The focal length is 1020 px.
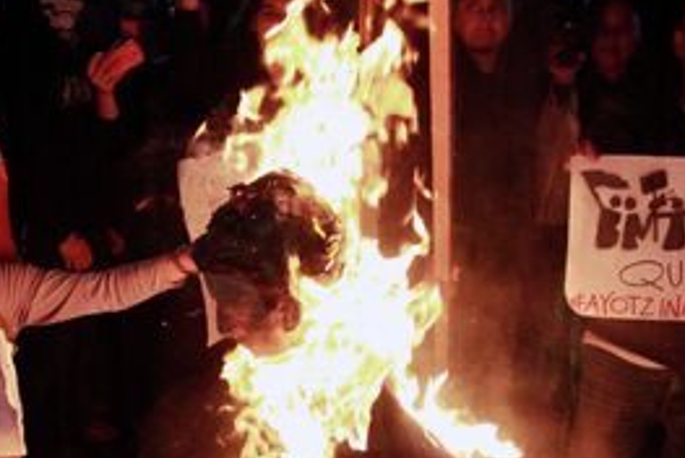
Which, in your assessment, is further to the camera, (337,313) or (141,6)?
(141,6)

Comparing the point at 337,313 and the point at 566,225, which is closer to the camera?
the point at 337,313

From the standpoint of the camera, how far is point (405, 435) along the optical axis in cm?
290

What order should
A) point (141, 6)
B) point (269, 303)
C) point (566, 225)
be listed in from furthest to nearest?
point (141, 6)
point (566, 225)
point (269, 303)

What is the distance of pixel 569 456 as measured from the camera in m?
5.25

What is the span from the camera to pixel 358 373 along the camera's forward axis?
139 inches

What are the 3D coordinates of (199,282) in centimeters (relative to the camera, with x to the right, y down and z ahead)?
(-77, 28, 539)

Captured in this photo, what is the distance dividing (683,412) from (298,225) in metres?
2.65

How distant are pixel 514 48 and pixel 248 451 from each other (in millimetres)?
3306

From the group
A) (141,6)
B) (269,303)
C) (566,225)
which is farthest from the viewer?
(141,6)

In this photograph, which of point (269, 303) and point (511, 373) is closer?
point (269, 303)

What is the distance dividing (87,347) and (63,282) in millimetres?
1887

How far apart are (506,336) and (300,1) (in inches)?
89.0

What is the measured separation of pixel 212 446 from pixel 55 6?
9.26 feet

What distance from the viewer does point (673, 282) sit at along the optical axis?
4.91 m

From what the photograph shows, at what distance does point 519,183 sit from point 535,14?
58.1 inches

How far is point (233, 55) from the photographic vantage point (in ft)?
20.8

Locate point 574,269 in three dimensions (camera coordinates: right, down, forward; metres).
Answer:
(1.08, 0.20, 4.92)

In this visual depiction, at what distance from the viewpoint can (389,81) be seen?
4.31 meters

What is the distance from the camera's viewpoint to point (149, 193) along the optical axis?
243 inches

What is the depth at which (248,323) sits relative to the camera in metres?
3.37

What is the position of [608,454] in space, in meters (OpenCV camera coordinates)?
(1.30, 1.11, 5.07)

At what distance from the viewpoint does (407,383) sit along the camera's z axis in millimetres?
3824
